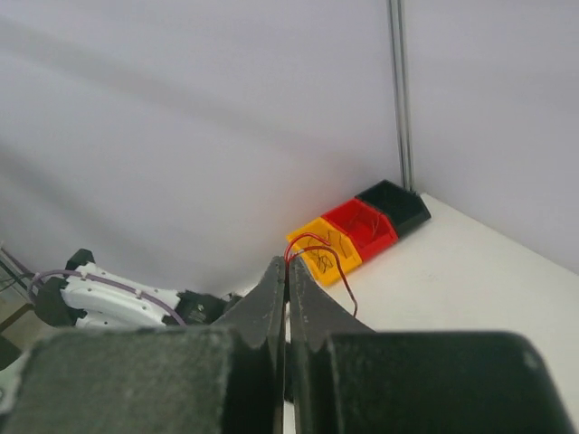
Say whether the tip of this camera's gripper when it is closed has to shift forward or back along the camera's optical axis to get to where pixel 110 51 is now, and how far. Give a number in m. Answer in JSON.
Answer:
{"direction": "forward", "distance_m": 0.492}

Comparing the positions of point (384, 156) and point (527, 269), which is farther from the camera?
point (384, 156)

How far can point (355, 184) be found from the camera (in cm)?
104.6

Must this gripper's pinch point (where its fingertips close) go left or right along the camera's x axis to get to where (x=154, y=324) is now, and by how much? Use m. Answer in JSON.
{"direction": "left", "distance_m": 0.195}

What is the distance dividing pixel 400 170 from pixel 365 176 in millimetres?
133

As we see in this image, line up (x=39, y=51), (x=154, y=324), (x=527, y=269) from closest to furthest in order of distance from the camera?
(x=154, y=324) → (x=39, y=51) → (x=527, y=269)

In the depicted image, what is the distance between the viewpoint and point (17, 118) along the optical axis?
62.9 cm

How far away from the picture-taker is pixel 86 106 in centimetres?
66.5

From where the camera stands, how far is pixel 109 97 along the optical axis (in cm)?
67.4

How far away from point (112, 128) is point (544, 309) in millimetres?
940

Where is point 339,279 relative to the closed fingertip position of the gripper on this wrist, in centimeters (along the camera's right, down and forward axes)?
(12.5, 12.9, 74.2)

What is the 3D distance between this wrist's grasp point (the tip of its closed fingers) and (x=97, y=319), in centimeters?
51.8

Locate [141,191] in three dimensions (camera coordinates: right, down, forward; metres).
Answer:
(-0.334, -0.068, 0.787)

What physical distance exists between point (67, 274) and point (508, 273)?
2.862 ft

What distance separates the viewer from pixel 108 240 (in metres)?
0.807

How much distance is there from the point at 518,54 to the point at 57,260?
103.3 centimetres

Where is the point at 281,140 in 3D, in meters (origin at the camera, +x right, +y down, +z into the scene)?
(-0.022, -0.202, 0.879)

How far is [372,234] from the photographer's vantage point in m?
0.978

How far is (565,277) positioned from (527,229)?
0.412 ft

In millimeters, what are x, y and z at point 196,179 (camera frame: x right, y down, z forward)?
(-221, -99, 830)

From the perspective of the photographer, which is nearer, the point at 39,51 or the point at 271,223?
the point at 39,51

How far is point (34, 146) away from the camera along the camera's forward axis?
0.660 meters

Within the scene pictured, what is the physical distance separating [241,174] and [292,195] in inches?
6.55

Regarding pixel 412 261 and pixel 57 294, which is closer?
pixel 57 294

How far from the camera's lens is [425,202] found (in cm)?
106.2

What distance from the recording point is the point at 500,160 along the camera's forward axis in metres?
0.791

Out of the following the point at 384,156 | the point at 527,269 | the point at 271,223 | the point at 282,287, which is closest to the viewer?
the point at 282,287
